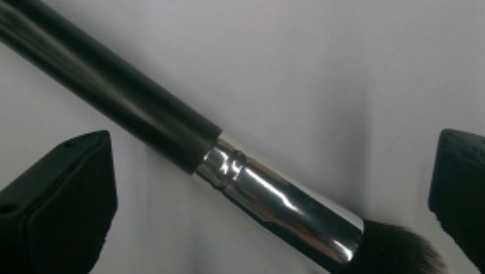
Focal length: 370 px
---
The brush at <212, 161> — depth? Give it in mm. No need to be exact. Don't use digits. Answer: one hundred eight millimetres
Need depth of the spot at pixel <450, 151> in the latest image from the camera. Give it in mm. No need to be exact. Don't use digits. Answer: eighty-six millimetres
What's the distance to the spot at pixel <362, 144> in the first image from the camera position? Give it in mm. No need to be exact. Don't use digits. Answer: one hundred twenty-four millimetres
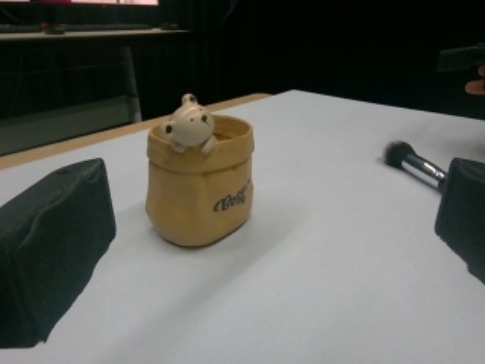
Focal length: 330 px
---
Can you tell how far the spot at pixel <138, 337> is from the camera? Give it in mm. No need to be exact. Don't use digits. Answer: one hundred seventy-five millimetres
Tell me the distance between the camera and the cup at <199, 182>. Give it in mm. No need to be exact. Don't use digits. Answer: two hundred nineteen millimetres
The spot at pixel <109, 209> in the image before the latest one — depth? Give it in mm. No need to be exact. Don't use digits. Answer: ninety millimetres
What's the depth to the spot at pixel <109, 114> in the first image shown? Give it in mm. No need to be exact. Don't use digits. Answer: one hundred nine millimetres
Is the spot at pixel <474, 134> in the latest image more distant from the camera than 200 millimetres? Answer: yes
